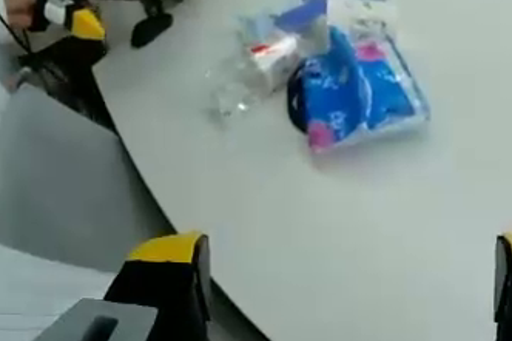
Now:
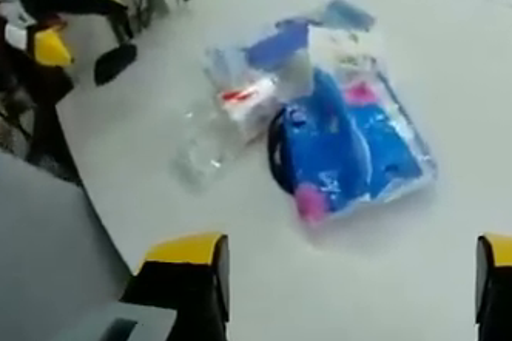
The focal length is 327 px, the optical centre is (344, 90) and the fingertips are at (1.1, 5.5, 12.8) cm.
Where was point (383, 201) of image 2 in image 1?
[379, 132]
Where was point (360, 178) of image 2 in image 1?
[360, 112]
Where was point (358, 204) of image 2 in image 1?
[357, 133]
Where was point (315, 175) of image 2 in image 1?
[325, 114]
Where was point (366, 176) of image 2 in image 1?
[365, 110]
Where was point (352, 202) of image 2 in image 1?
[352, 132]
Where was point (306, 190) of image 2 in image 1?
[316, 126]
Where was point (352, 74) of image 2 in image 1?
[364, 35]
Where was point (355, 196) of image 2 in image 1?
[355, 127]
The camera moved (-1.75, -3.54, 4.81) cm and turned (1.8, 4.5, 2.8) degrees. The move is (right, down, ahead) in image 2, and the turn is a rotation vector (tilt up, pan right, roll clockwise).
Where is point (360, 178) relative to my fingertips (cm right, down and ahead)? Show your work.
Match in image 1: (360, 112)
Lens distortion: small
With the camera's turn undone = (360, 112) rotated by (-1.8, -4.5, -2.8) degrees = (336, 122)
Shift in y = 122 − 178 = -56 px
Pixels from centre = 122 − 90 = 32 px
Depth = (focal length × move down − pixels from centre × move ahead) / shift = (327 × (-3.54) − 32 × 4.81) / (-56) = (-1157.58 − 153.92) / (-56) = -1311.5 / (-56) = 23.4 cm
Right of the camera = (x − centre x) × depth / focal length = (360 − 344) × 23.4 / 327 = 1.1 cm
Down from the camera = (y − centre y) × depth / focal length = (178 − 90) × 23.4 / 327 = 6.3 cm
Offset = (right, down, depth) − fingertips = (1.1, 6.3, 23.4) − (1.1, 5.5, 12.8) = (0.0, 0.8, 10.6) cm
If I closed now, would that point be between the fingertips? no
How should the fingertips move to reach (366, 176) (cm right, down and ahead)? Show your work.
Match in image 1: (365, 110)
Lens distortion: small
With the camera's turn undone = (365, 110) rotated by (-1.8, -4.5, -2.8) degrees = (341, 120)
Shift in y = 120 − 176 = -56 px
Pixels from centre = 120 − 90 = 30 px
Depth = (focal length × move down − pixels from centre × move ahead) / shift = (327 × (-3.54) − 30 × 4.81) / (-56) = (-1157.58 − 144.3) / (-56) = -1301.88 / (-56) = 23.2 cm
Right of the camera ≈ 1.5 cm
Down from the camera ≈ 6.3 cm
Offset = (right, down, depth) − fingertips = (1.5, 6.3, 23.2) − (1.1, 5.5, 12.8) = (0.4, 0.8, 10.4) cm
If I closed now, would that point be between the fingertips? no
